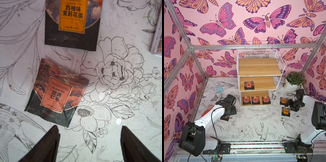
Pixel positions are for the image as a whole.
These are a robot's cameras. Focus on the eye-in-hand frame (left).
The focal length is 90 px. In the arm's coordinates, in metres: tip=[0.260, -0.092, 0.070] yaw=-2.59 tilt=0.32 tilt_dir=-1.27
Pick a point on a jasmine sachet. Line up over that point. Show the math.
Jasmine sachet: at (71, 23)
Where the gripper would land: (87, 104)
Gap right in the image ≈ -0.022 m
Gap up in the image ≈ 0.117 m
Image right, in the arm's axes = (cos(yaw), sin(yaw)) = (cos(-2.59), sin(-2.59)) = (-0.852, -0.524)
Image up, in the arm's axes = (-sin(yaw), cos(yaw)) = (0.524, -0.852)
Move = gap right × image right + gap up × image up = -0.022 × (-0.852, -0.524) + 0.117 × (0.524, -0.852) = (0.080, -0.088) m
Target = tip + move = (0.260, -0.092) + (0.080, -0.088) = (0.340, -0.180) m
Length of the move = √(0.080² + (-0.088)²) = 0.119 m
Lined up before moving (within 0.02 m)? 0.119 ≥ 0.02, so no
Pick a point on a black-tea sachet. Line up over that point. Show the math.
Black-tea sachet: at (56, 95)
Where the gripper would land: (87, 104)
Gap right in the image ≈ -0.050 m
Gap up in the image ≈ 0.018 m
Image right, in the arm's axes = (cos(yaw), sin(yaw)) = (cos(-2.59), sin(-2.59)) = (-0.852, -0.524)
Image up, in the arm's axes = (-sin(yaw), cos(yaw)) = (0.524, -0.852)
Move = gap right × image right + gap up × image up = -0.050 × (-0.852, -0.524) + 0.018 × (0.524, -0.852) = (0.052, 0.011) m
Target = tip + move = (0.260, -0.092) + (0.052, 0.011) = (0.312, -0.081) m
Length of the move = √(0.052² + 0.011²) = 0.053 m
Lined up before moving (within 0.02 m)? 0.053 ≥ 0.02, so no
